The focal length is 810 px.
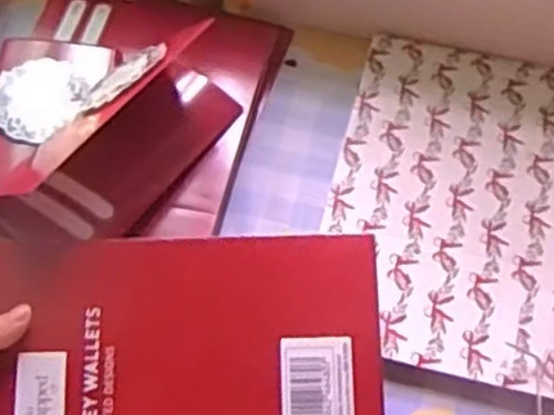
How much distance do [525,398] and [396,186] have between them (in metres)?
0.166

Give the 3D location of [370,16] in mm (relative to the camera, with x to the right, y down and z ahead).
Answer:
(72, -145, 645)

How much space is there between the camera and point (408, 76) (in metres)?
0.617

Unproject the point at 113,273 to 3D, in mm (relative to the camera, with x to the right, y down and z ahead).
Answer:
(-95, 39, 472)

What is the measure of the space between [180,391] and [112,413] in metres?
0.042

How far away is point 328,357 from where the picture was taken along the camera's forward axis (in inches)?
17.76

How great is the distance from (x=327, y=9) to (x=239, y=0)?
0.223 feet

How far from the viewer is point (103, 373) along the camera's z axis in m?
0.449

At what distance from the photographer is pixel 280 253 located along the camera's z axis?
0.484 metres

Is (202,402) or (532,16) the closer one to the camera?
(202,402)

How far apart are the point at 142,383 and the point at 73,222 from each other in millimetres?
108

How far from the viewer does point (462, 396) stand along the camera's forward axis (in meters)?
0.487

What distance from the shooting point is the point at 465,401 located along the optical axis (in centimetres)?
48.7

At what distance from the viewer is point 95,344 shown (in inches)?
17.97

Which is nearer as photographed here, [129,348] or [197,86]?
[129,348]

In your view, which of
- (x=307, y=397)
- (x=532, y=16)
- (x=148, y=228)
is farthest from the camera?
(x=532, y=16)

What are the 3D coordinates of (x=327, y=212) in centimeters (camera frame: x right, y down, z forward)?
(3.4, 0.4, 54.7)

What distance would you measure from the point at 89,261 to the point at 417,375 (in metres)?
0.208

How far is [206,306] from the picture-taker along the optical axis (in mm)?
477

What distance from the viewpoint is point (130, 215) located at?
1.726ft

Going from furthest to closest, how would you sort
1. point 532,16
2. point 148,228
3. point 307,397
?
point 532,16 > point 148,228 > point 307,397

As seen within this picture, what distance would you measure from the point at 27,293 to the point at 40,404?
63 mm

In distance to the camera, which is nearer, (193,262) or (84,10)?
(193,262)
